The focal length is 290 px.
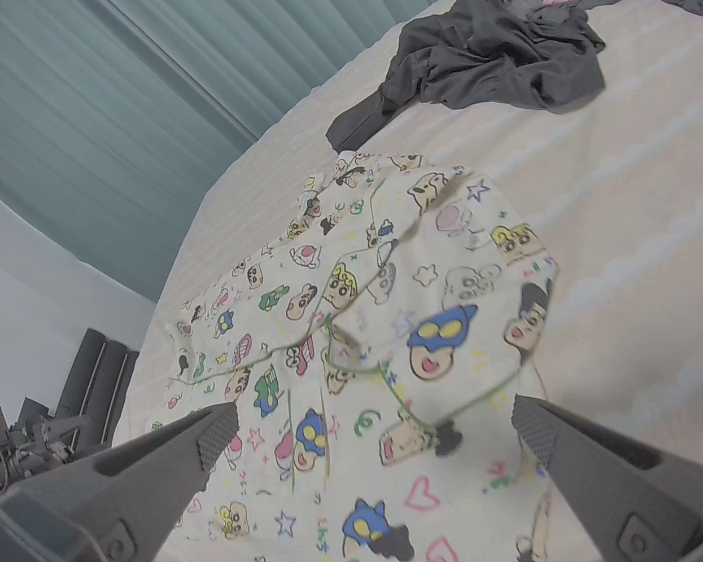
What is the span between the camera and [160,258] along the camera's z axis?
78.18 inches

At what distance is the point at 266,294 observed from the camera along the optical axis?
39.0 cm

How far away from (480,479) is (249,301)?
0.361 m

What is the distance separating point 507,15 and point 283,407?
0.494m

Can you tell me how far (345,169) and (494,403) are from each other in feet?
1.248

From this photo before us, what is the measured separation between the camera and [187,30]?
3.317 ft

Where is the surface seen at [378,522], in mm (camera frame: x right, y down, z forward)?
(15, 153, 155)

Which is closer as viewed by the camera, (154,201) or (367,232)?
(367,232)

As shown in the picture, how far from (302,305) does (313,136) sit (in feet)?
1.774

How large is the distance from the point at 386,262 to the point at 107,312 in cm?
245.8

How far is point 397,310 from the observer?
0.785 feet

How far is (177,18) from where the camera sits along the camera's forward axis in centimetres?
95.8

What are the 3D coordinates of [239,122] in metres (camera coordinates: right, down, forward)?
(-0.616, -0.846, 1.401)

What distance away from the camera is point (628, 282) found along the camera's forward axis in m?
0.134

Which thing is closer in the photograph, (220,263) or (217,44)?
(220,263)

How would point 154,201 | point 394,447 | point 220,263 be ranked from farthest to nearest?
1. point 154,201
2. point 220,263
3. point 394,447

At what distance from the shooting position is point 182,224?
6.029 feet

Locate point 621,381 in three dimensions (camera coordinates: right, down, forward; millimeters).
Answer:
(144, 57, 116)

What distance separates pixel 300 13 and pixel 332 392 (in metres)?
1.601

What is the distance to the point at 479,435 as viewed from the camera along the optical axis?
14.4 cm

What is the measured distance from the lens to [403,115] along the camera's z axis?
1.395ft

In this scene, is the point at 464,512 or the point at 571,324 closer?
the point at 464,512

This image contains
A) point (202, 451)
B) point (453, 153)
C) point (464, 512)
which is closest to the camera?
point (202, 451)
